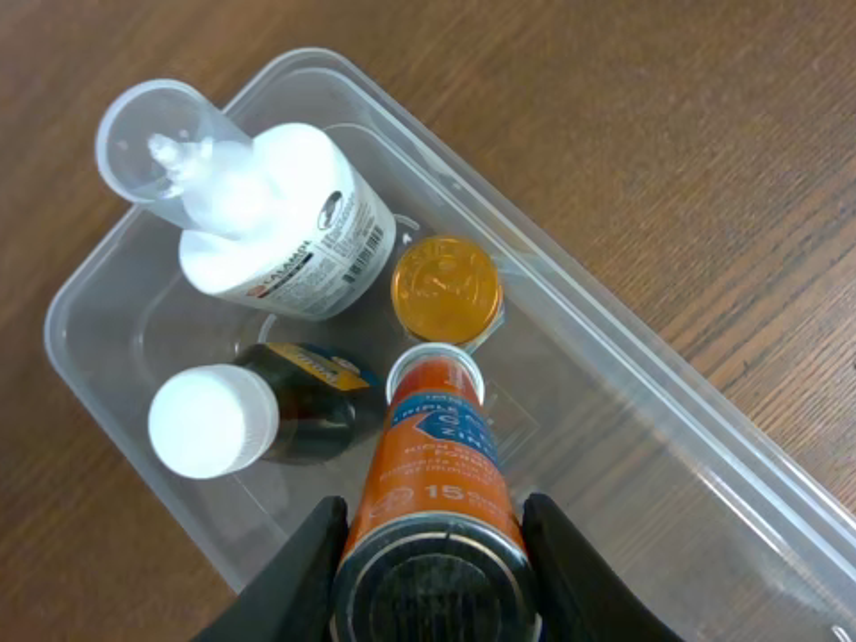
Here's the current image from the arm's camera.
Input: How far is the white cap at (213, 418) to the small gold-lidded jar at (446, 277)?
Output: That's roughly 9.2 cm.
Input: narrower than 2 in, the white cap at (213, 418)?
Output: Yes.
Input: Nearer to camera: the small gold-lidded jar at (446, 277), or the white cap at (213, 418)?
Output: It looks like the white cap is nearer.
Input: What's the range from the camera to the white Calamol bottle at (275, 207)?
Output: The white Calamol bottle at (275, 207) sits about 17.0 cm away.
